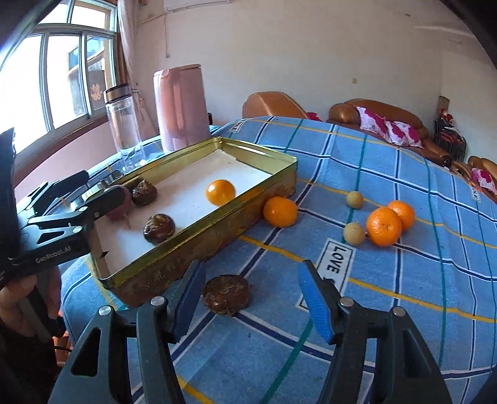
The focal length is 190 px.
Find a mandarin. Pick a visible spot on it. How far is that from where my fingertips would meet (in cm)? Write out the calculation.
Where the fingertips would meet: at (252, 266), depth ≈ 12.9 cm
Mandarin: at (279, 211), depth ≈ 21.1 cm
Forward = object depth − fingertip depth = 21.1 − 12.9 = 8.2 cm
Right of the fingertips ≈ 3.1 cm
Down from the fingertips ≈ -3.9 cm
Distance = √(forward² + right² + down²) = √(8.2² + 3.1² + (-3.9)²) = 9.6 cm
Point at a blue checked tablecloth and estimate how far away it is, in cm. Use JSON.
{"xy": [404, 279], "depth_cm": 14.8}
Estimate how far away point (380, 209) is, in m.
0.185
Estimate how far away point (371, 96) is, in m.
2.032
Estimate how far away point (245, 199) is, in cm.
19.7
